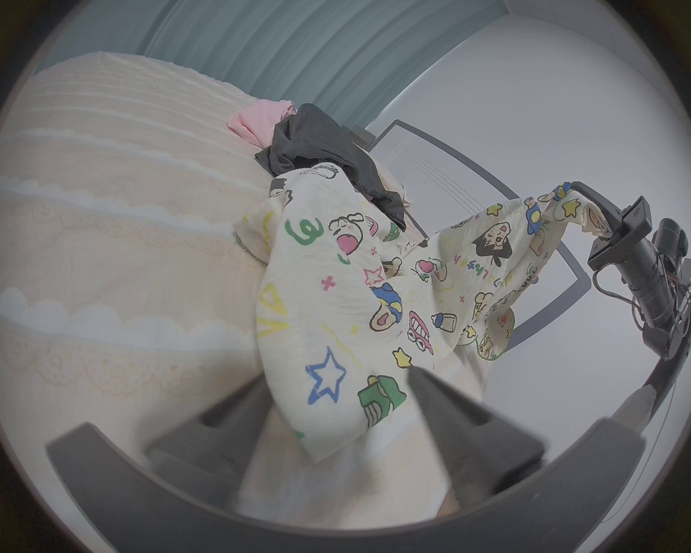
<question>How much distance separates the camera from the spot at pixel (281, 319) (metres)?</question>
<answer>It's roughly 0.073 metres from the lens.</answer>
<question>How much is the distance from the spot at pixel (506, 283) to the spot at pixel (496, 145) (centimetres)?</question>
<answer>Approximately 95.8 centimetres.</answer>
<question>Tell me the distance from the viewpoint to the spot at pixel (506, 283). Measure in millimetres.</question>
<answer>I'd say 177 millimetres.</answer>
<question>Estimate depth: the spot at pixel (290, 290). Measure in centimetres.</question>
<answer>Somewhere near 7.8 centimetres.</answer>
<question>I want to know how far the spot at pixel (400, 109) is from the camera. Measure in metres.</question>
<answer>That's 1.094 metres.</answer>
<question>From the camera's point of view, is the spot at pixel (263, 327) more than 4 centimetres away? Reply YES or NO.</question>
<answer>YES</answer>
